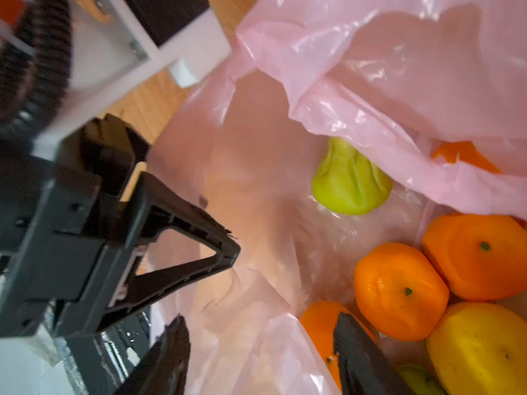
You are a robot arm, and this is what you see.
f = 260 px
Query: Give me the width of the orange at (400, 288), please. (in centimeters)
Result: It's about 6.3 centimeters across.
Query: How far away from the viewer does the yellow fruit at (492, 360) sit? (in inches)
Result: Roughly 6.3 inches from the viewpoint.
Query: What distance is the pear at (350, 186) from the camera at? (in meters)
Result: 0.221 meters or so.
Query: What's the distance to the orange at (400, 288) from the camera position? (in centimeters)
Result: About 19.7 centimeters.
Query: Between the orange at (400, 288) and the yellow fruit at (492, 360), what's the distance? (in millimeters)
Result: ~60 millimeters
